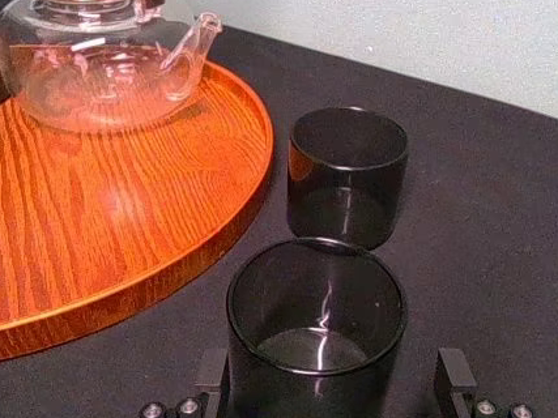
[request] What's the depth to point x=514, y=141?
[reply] approx. 38.7 centimeters
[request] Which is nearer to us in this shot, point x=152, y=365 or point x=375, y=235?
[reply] point x=152, y=365
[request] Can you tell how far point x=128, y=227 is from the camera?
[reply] approx. 30.0 centimeters
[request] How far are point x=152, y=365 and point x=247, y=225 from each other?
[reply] approx. 10.1 centimeters
